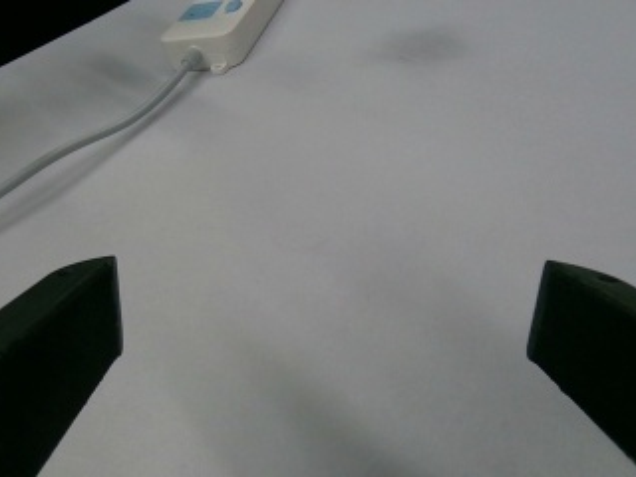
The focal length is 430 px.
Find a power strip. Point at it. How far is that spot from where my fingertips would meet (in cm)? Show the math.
Where the fingertips would meet: pixel (313, 271), depth ≈ 11.2 cm
Power strip: pixel (219, 26), depth ≈ 34.1 cm
Forward = object depth - fingertip depth = 34.1 - 11.2 = 22.9 cm
Right of the fingertips ≈ -5.6 cm
Down from the fingertips ≈ -17.7 cm
Total distance = √(forward² + right² + down²) = √(22.9² + (-5.6)² + (-17.7)²) = 29.5 cm
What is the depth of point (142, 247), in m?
0.24
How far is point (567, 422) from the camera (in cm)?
13.7
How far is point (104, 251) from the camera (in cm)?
24.3
